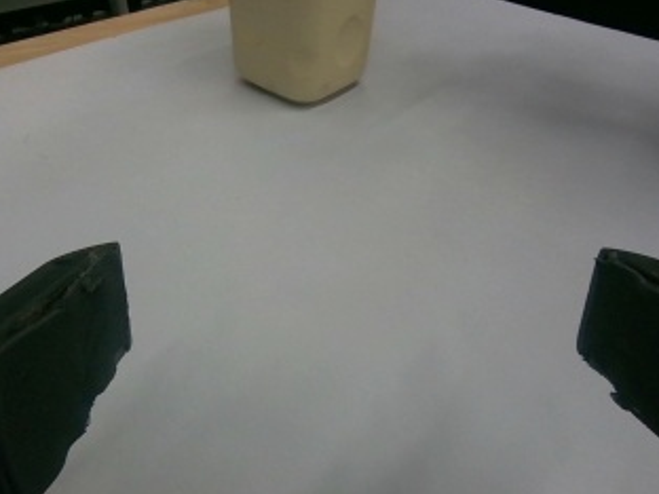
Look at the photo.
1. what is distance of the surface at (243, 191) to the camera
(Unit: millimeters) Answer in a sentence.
From the lens, the surface at (243, 191) is about 254 millimeters away.
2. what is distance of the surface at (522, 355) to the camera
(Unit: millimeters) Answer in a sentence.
From the lens, the surface at (522, 355) is about 193 millimeters away.
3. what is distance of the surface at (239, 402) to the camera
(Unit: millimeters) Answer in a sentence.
From the lens, the surface at (239, 402) is about 166 millimeters away.
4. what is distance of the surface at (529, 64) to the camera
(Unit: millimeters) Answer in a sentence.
From the lens, the surface at (529, 64) is about 418 millimeters away.
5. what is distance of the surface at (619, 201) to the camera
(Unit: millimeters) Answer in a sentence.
From the lens, the surface at (619, 201) is about 278 millimeters away.
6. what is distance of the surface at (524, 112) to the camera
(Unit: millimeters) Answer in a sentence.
From the lens, the surface at (524, 112) is about 349 millimeters away.
